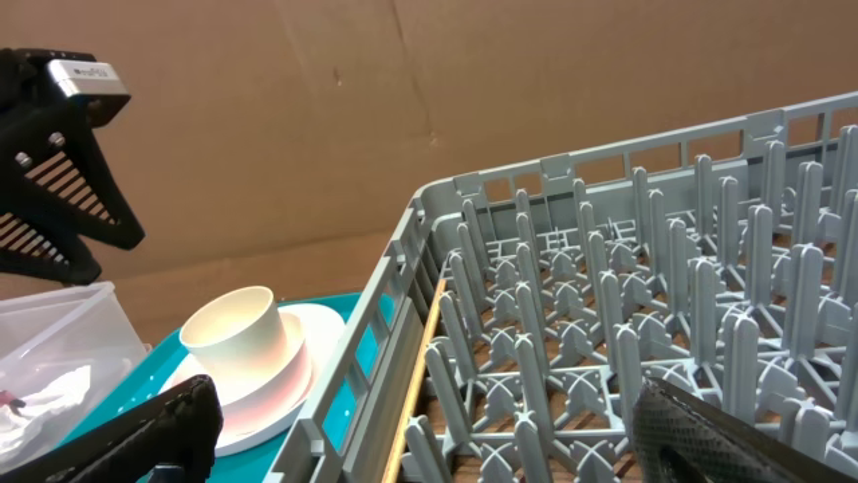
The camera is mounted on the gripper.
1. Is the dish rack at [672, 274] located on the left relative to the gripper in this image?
No
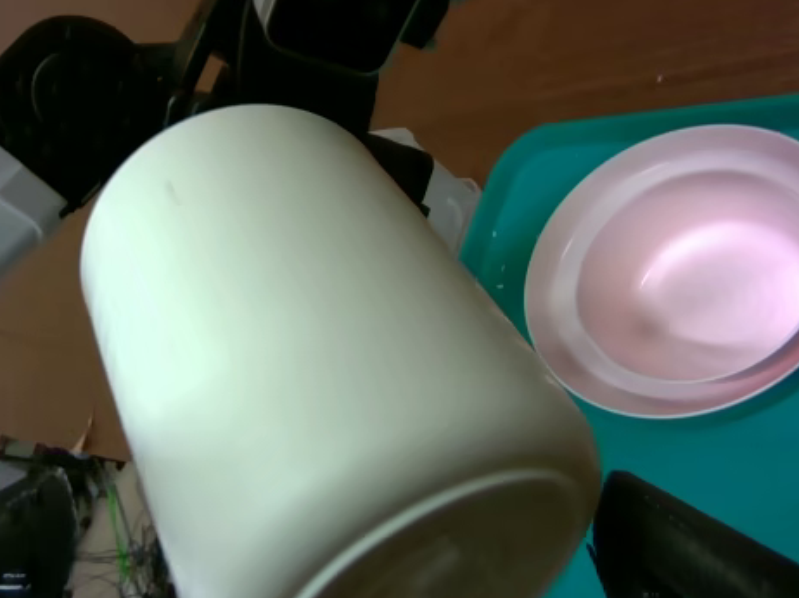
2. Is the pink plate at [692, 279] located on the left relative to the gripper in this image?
No
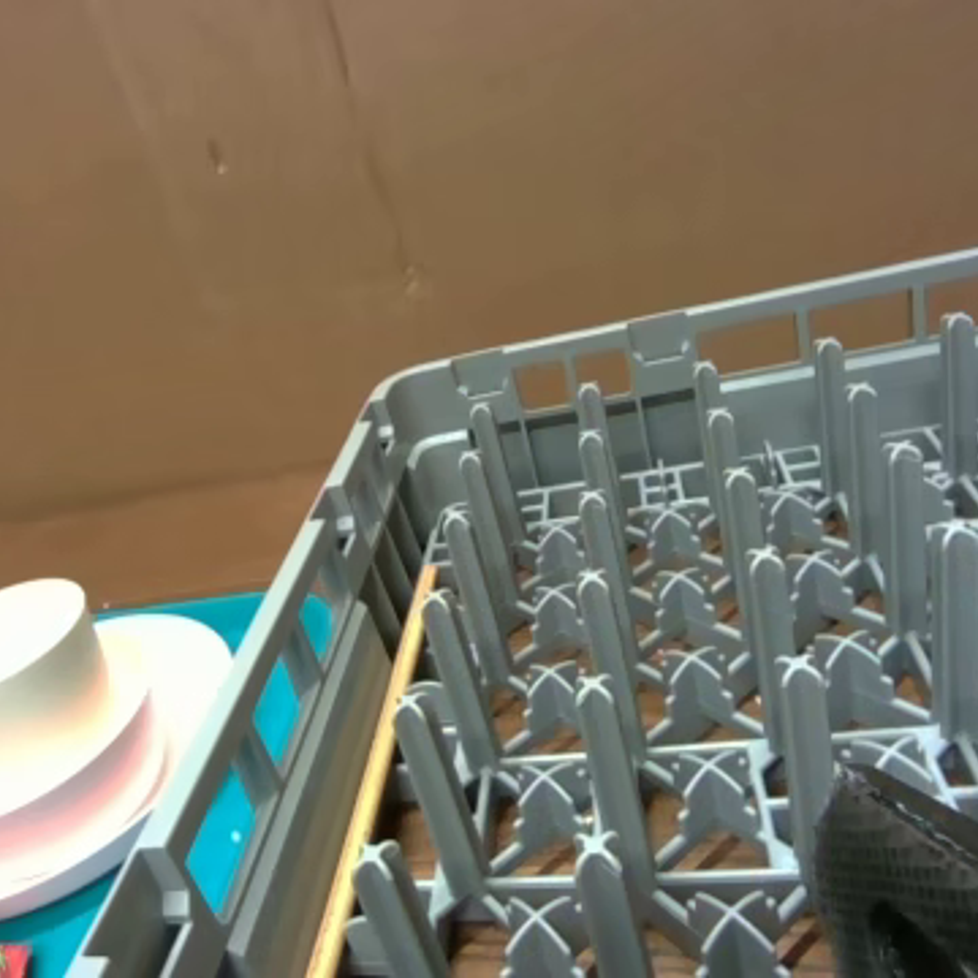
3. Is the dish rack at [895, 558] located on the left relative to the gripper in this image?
No
